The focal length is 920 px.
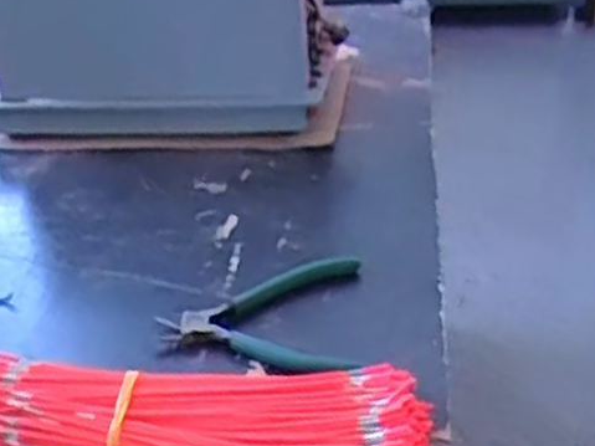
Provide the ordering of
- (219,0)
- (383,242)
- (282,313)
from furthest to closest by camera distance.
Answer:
(219,0), (383,242), (282,313)

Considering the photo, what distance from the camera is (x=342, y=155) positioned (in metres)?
0.877

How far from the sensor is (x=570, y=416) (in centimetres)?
127.6

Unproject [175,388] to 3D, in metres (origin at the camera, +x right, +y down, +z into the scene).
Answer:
(-0.067, 0.091, 0.505)

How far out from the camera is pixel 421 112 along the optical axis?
3.027 ft

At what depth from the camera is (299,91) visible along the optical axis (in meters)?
0.856

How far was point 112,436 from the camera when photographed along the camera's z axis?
0.483 meters

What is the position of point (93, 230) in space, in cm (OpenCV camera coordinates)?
(-16.3, 0.6, 73.9)

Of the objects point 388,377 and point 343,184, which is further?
point 343,184

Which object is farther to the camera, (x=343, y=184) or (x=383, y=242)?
(x=343, y=184)

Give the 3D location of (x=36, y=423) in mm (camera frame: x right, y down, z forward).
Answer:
(-138, 106, 489)

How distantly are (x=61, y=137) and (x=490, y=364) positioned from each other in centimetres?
75.5

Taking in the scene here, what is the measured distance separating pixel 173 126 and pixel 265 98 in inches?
3.71

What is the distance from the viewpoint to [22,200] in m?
0.813

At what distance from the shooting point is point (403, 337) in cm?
58.3

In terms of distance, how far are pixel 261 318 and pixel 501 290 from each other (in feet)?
3.452

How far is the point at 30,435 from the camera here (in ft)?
1.597

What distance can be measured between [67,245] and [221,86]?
8.80 inches

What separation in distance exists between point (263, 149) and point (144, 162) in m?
0.112

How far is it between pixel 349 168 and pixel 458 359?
1.985 ft

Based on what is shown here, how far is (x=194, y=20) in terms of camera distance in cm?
84.6

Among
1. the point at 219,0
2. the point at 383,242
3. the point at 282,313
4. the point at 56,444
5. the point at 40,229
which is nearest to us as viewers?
the point at 56,444

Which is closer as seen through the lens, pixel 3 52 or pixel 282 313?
pixel 282 313
